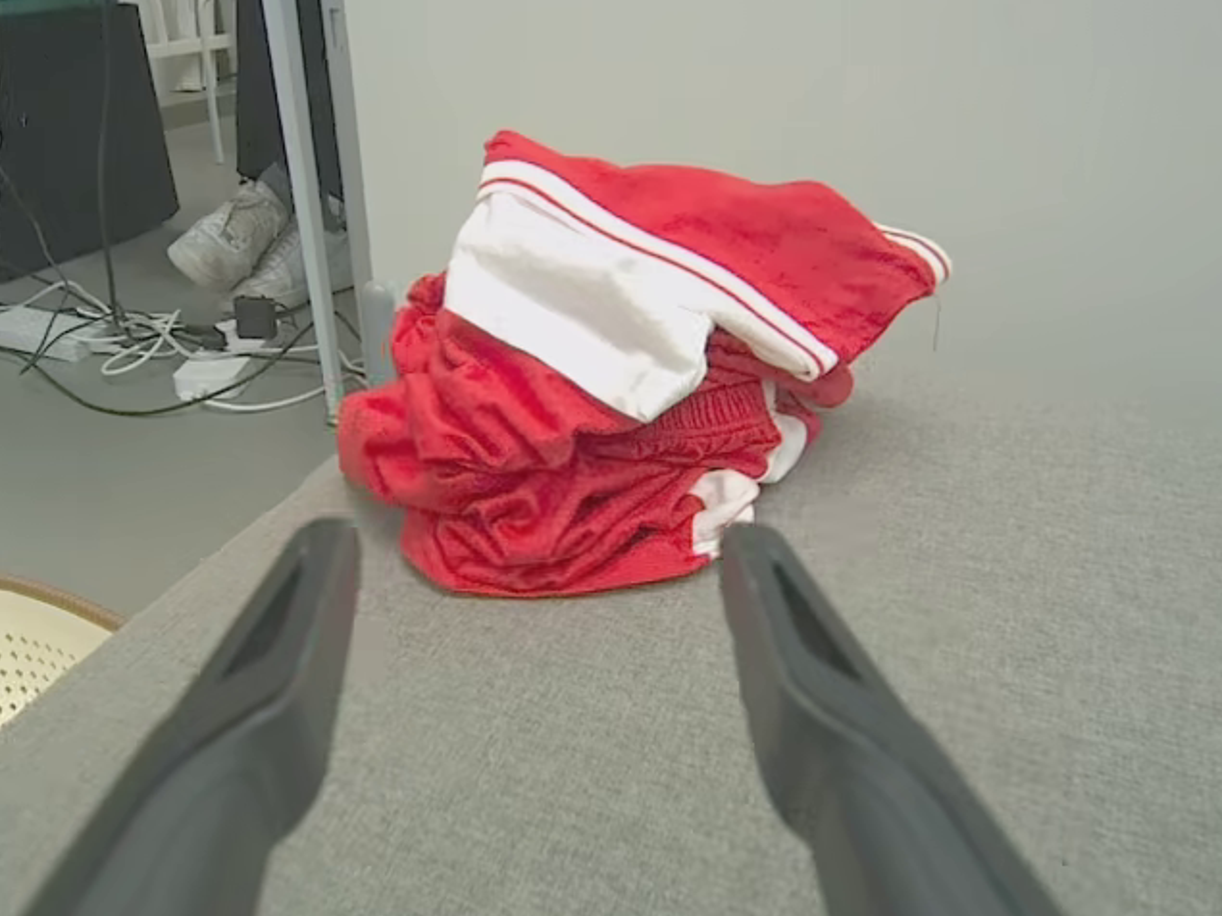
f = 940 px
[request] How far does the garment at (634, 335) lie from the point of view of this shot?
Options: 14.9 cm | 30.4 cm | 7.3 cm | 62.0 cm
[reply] 30.4 cm
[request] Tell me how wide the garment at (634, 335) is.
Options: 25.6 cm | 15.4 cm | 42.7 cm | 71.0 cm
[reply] 15.4 cm
